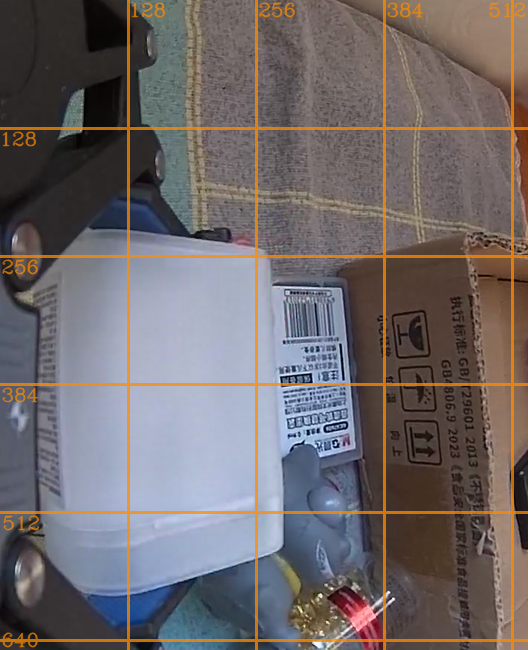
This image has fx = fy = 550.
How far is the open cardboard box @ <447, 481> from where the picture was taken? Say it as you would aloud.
twenty-two centimetres
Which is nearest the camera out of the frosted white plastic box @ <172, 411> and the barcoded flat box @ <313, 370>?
the frosted white plastic box
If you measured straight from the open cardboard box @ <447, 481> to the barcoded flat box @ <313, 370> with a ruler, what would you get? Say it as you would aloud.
eight centimetres
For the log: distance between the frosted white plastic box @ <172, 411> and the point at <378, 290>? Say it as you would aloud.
fifteen centimetres
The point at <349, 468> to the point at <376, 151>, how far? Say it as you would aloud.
seventeen centimetres
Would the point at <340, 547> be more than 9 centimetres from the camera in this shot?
yes
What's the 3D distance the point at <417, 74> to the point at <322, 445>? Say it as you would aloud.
twenty-five centimetres
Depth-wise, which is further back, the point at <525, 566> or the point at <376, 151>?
the point at <525, 566>
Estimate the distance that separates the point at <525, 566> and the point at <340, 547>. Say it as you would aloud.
twenty-four centimetres
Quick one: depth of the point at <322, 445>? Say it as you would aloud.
twenty-four centimetres
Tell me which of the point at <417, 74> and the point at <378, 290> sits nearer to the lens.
the point at <378, 290>
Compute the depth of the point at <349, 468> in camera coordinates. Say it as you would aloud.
twenty-seven centimetres
